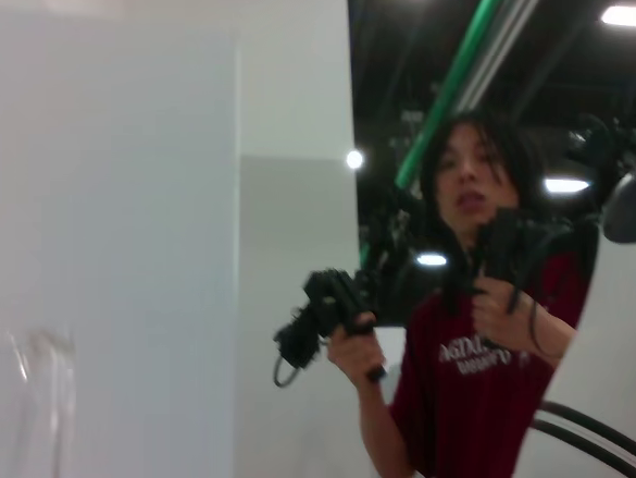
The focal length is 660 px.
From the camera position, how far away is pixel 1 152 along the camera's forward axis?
2.672 feet

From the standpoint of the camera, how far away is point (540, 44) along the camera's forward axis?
3.758m

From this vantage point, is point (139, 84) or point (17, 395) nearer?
point (17, 395)

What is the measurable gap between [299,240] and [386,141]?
10.782 ft

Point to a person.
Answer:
(483, 346)

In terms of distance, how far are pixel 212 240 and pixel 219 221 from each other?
1.02 inches

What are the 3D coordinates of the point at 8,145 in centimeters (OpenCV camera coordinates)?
(-38.0, -11.5, 81.9)

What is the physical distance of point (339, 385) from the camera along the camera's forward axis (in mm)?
1722

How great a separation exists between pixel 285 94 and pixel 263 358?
0.813 meters

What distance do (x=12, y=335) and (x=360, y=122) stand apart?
14.310 ft

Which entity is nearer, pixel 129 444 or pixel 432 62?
pixel 129 444

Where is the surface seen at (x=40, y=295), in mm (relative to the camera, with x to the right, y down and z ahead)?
(-316, 65, 759)

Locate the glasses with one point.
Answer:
(42, 400)

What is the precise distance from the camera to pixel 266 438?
5.412ft

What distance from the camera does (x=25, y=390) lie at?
28.32 inches

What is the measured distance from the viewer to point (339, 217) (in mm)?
1895

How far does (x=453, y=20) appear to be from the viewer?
387.9cm

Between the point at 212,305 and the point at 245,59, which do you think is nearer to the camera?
the point at 212,305

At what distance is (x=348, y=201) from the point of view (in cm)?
191.6
